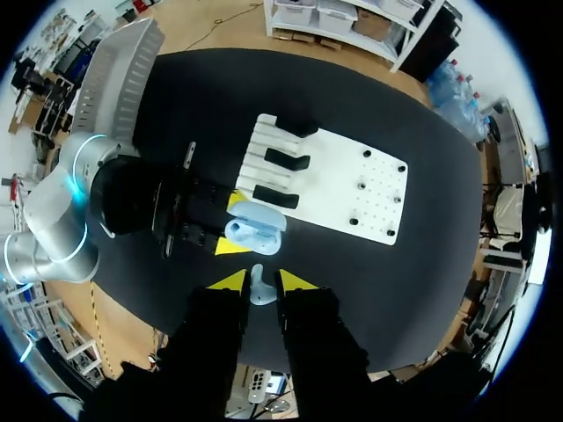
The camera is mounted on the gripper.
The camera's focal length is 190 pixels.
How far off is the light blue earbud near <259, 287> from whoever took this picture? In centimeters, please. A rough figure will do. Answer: 10 cm.
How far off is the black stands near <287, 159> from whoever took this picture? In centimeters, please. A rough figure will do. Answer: 27 cm.
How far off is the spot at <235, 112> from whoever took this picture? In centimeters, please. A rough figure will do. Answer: 31 cm.
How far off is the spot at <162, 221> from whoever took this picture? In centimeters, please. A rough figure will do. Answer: 17 cm.
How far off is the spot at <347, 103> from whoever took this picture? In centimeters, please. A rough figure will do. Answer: 30 cm.
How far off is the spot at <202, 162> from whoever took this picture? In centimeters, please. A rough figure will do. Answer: 30 cm.
